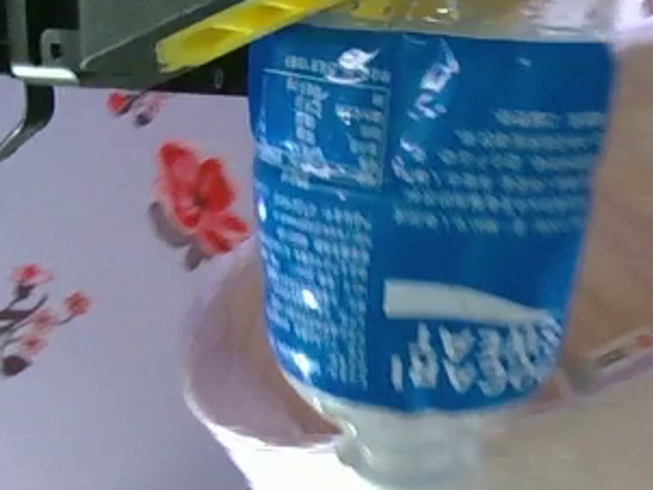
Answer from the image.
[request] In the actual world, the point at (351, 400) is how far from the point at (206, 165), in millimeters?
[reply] 660
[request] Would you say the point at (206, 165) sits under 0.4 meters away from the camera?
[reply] no
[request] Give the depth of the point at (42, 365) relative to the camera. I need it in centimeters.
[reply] 76.0
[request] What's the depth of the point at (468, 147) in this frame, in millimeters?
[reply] 142
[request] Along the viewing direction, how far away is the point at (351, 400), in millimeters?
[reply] 157
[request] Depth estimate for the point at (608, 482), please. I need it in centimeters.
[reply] 20.2
